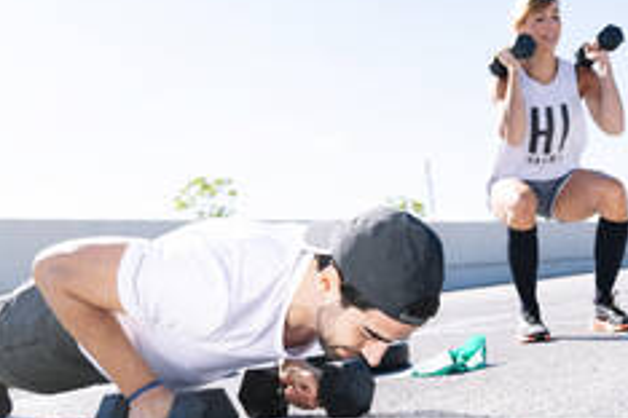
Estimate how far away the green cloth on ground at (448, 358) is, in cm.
314.5
